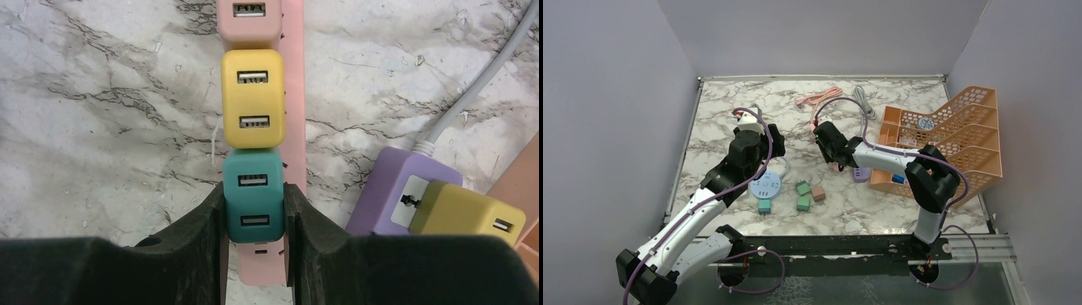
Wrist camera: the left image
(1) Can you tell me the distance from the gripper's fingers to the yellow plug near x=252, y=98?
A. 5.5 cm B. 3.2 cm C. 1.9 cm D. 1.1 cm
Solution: A. 5.5 cm
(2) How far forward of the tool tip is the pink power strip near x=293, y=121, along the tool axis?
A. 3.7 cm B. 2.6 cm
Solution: A. 3.7 cm
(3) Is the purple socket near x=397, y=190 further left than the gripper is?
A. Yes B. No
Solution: B. No
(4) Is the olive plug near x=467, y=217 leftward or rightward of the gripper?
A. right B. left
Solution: A. right
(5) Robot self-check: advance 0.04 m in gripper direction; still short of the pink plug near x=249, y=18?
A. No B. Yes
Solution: A. No
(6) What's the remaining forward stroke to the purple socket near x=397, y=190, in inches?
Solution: 0.5 in
